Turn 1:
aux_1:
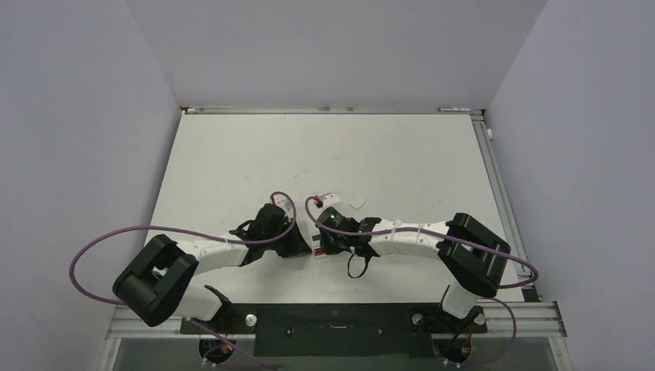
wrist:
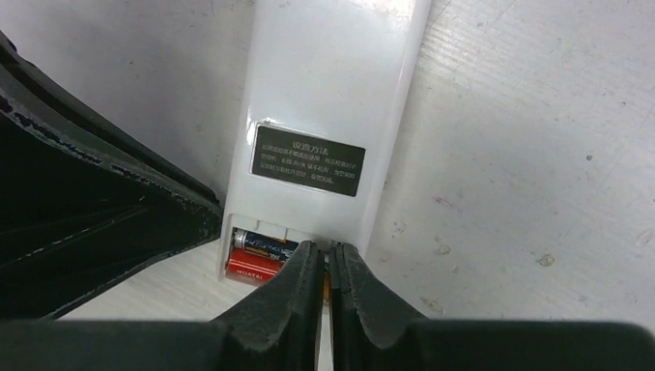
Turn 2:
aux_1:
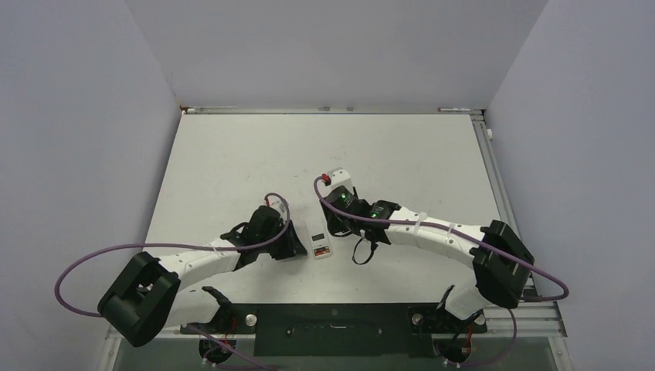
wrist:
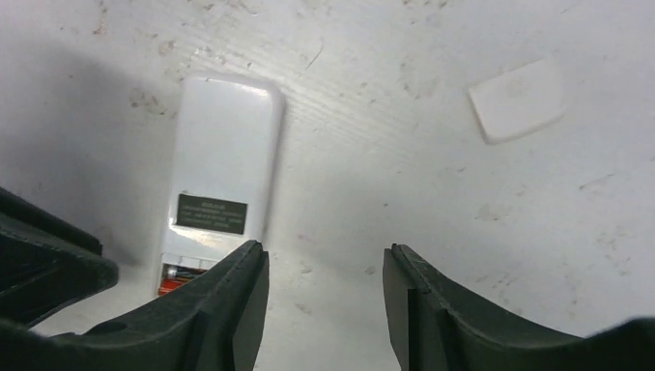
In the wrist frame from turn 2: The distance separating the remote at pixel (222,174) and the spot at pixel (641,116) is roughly 9.3 in.
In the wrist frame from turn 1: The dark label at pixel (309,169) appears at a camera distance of 5.6 in.
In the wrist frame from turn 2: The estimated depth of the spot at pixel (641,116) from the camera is 9.3 in.
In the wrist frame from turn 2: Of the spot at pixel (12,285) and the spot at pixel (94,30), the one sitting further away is the spot at pixel (94,30).
